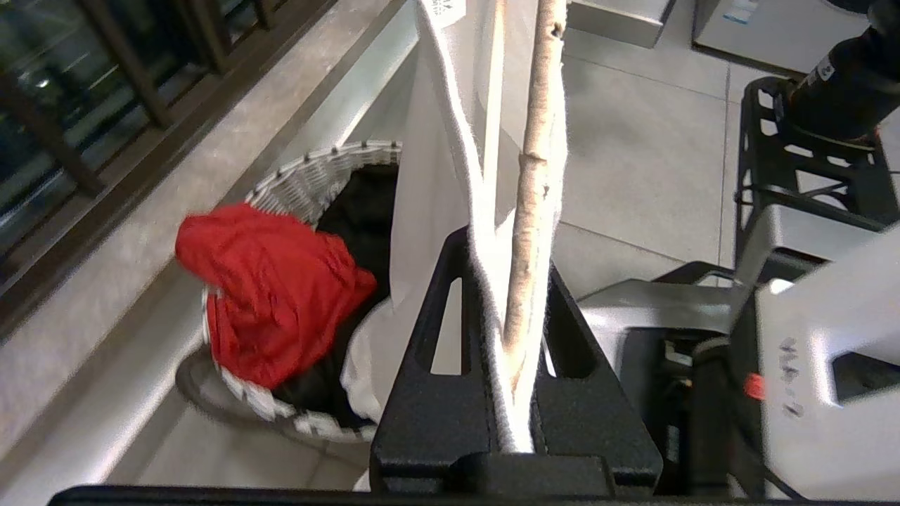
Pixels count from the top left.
Q1. To find the red cloth at pixel [289, 278] in a copy of this photo flipped top-to-bottom, should you look on the left or right?
A1. left

Q2. If you stood in front of the camera looking at it, would the laundry basket at pixel [298, 190] be on your right?
A2. yes

